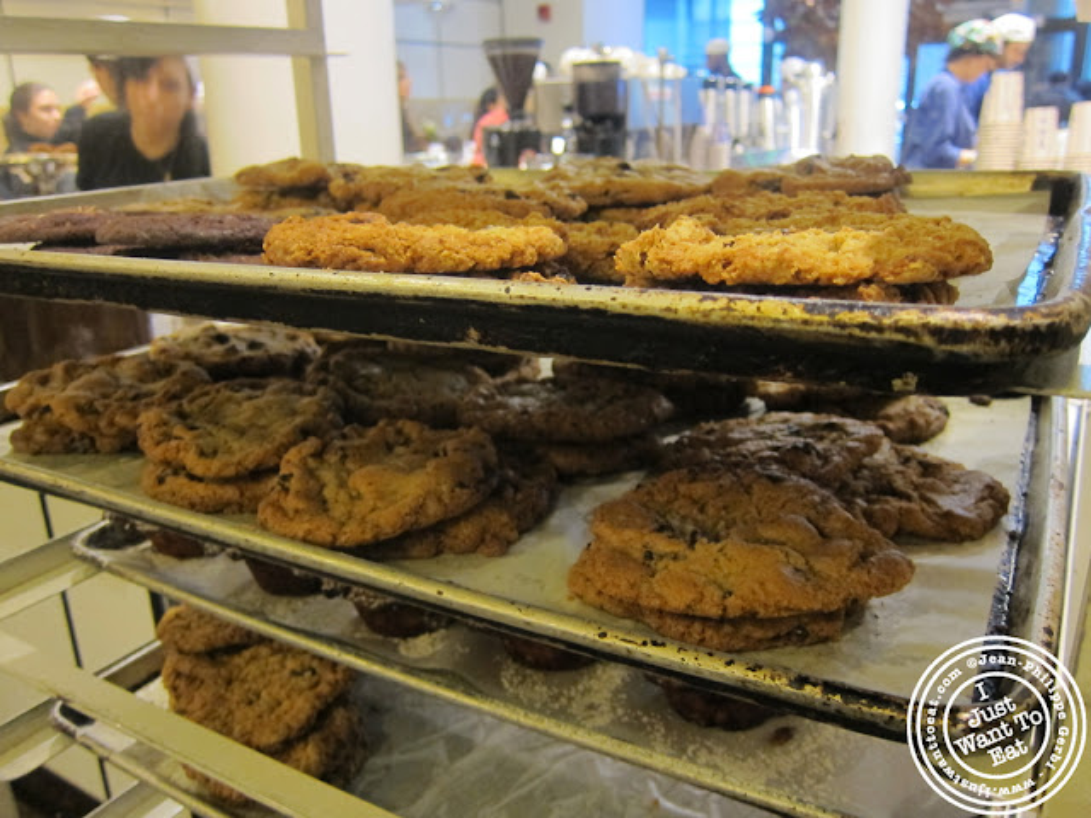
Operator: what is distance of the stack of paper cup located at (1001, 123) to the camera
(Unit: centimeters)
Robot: 490.6
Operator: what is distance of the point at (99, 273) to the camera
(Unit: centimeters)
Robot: 231.9
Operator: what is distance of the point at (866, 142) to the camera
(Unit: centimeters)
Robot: 515.6
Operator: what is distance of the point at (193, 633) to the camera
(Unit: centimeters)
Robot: 284.0
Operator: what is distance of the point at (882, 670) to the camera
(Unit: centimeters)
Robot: 207.8
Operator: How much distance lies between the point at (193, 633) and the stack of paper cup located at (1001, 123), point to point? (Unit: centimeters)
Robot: 366.6
